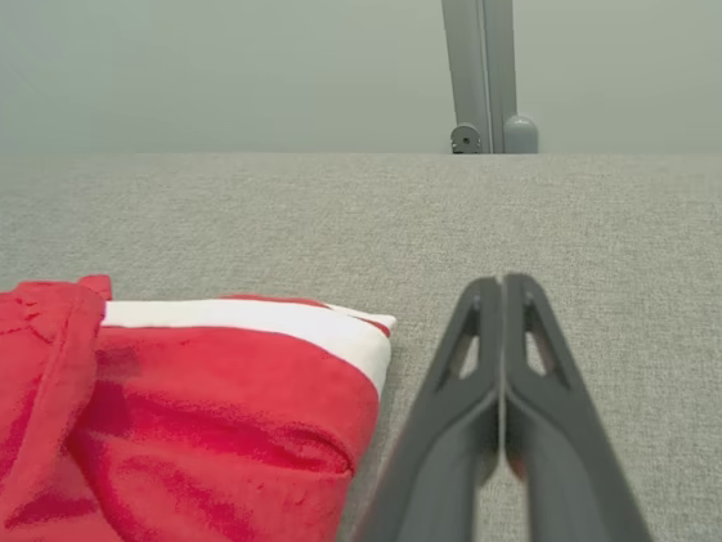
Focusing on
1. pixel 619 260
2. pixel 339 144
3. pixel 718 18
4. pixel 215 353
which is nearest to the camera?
pixel 215 353

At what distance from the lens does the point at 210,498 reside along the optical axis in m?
0.186

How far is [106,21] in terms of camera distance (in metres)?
0.793

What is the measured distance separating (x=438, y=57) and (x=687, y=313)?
513 millimetres

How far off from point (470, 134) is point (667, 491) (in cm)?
59.5

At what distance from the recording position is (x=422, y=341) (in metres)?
0.270

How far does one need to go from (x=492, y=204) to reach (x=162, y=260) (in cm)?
17.9

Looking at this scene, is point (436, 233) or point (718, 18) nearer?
point (436, 233)

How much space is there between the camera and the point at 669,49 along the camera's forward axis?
0.614m

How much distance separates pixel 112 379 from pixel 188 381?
0.072 ft

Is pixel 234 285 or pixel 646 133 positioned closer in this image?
pixel 234 285

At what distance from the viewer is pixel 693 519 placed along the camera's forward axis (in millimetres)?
191

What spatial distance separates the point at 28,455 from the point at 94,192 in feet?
1.001

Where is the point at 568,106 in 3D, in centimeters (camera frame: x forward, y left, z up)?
(68.9, -23.3, 18.7)

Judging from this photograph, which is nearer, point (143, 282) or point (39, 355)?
point (39, 355)

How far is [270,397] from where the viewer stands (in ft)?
0.684

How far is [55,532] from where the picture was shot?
16.4cm

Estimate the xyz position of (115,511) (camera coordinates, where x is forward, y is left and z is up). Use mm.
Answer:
(180, 63, -62)

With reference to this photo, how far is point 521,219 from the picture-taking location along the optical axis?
0.333 meters

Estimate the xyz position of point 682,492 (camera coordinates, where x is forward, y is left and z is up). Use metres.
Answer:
(0.198, -0.105, -0.074)

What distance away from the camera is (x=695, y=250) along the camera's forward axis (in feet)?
0.944

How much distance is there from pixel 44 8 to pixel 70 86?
0.099 metres

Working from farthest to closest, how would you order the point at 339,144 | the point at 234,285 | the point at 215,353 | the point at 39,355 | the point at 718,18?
the point at 339,144 → the point at 718,18 → the point at 234,285 → the point at 215,353 → the point at 39,355
